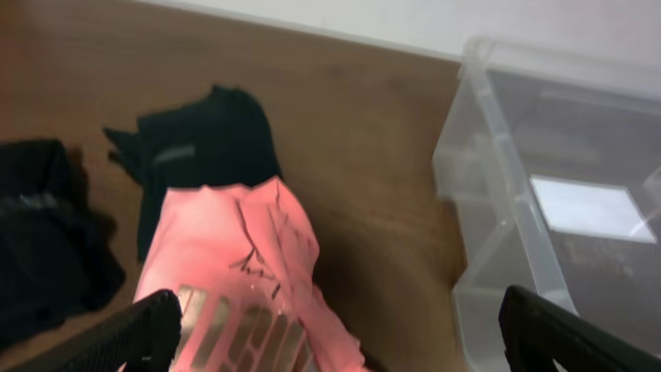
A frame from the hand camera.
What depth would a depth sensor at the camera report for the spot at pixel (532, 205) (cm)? 18.3 cm.
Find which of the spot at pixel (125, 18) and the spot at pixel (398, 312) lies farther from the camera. The spot at pixel (125, 18).
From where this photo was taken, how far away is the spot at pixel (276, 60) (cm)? 46.9 cm.
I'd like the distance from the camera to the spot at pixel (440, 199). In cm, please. 35.4 cm.
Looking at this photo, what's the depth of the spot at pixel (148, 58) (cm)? 43.3 cm.
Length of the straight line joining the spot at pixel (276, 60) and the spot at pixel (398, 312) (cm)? 36.6 cm.
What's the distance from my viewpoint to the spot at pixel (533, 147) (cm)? 38.9 cm.
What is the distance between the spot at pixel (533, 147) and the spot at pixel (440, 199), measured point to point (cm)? 13.9 cm.
